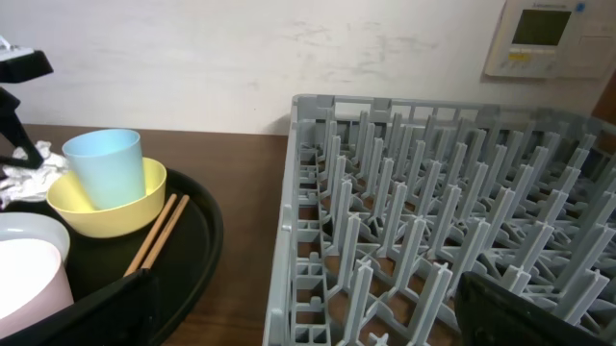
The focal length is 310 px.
Lining my fingers up with the pink cup near (33,304) takes a sideways move of 16 centimetres to the left.
The estimated depth of the pink cup near (33,304) from the camera is 18 centimetres.
The forward distance from the fingertips along the gripper's pointing direction to the black tray near (99,259) is 18 centimetres.
To line the gripper up with the pink cup near (33,304) in its own frame, it must move 8 centimetres down.
I need to move sideways to line up with the black tray near (99,259), and the move is 21 centimetres to the left.
